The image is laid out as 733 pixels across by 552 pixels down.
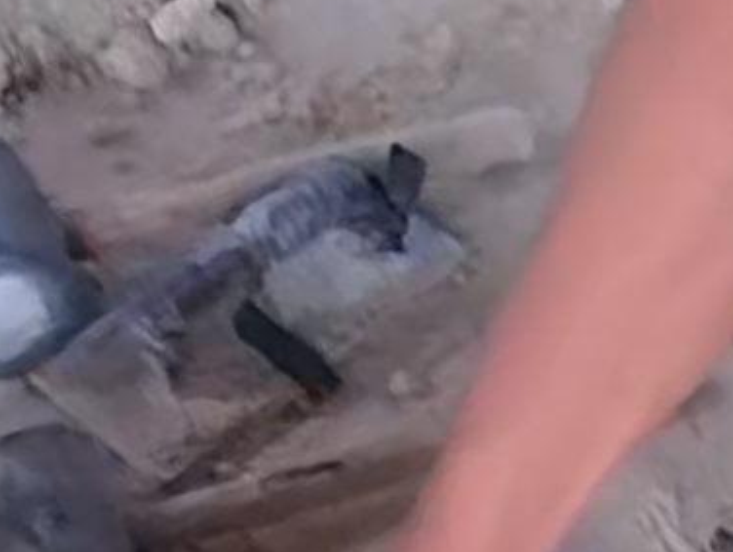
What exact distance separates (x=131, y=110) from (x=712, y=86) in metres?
0.420

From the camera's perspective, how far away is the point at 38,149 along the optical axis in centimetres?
72.2

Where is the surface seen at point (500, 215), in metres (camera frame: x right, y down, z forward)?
(0.063, -0.029, 0.695)

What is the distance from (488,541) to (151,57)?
40.7 cm

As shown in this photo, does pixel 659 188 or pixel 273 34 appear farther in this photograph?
pixel 273 34

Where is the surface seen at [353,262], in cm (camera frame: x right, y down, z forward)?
(-0.5, -0.6, 66.3)

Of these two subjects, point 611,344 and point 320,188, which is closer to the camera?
point 611,344

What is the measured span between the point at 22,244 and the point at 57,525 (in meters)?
0.130

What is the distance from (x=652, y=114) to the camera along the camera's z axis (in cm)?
36.7

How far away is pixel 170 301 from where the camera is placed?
594 mm

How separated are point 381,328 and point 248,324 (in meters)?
0.064

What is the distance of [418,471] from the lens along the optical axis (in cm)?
58.1

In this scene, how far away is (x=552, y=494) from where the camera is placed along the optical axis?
409 mm

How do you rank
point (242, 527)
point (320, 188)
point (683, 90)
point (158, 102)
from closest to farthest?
point (683, 90)
point (242, 527)
point (320, 188)
point (158, 102)

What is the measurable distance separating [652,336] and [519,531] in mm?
68

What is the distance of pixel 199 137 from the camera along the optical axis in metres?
0.734

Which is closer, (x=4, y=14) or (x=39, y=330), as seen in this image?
(x=39, y=330)

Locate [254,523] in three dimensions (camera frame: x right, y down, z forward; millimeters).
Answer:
(-43, 95, 564)

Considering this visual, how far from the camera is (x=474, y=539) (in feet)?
1.361

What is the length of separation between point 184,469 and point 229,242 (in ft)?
0.307

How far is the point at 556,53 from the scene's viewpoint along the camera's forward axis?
75.9 cm

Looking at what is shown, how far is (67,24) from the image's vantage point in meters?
0.741

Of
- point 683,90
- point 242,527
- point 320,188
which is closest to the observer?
point 683,90
